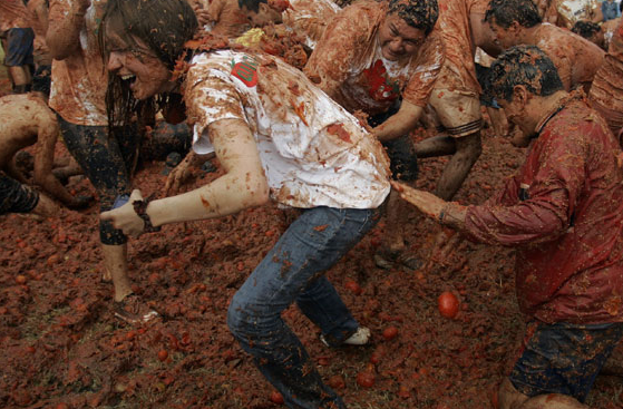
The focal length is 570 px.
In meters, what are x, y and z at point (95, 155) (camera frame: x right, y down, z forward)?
(-1.34, -0.31, 3.70)

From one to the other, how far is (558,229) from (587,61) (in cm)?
331

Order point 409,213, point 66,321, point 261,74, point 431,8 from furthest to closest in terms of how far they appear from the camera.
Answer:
point 409,213 → point 66,321 → point 431,8 → point 261,74

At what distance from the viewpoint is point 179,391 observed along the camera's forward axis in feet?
10.7

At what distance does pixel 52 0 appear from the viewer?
3447mm

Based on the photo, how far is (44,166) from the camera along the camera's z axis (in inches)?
211

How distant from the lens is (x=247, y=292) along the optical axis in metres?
2.35

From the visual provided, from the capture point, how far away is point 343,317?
327 cm

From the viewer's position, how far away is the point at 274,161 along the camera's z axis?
2.42m

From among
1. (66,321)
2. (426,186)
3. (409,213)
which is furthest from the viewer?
(426,186)

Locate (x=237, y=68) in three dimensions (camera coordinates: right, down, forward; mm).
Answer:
(-268, -506, 2134)

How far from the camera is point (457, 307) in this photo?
12.0 ft

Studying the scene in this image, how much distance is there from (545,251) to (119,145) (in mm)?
2705

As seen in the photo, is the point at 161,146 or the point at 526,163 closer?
the point at 526,163

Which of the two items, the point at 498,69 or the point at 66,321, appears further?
the point at 66,321

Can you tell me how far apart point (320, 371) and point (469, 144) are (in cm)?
224

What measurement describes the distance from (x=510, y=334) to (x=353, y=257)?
1398 mm

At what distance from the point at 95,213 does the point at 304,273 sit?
397cm

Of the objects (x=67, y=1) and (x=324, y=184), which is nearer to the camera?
(x=324, y=184)

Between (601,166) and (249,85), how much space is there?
1484 millimetres

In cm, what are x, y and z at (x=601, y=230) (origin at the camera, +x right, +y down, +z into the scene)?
(127, 11, 236)

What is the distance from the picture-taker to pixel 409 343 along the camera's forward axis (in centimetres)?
349

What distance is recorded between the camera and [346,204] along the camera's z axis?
2.36 m
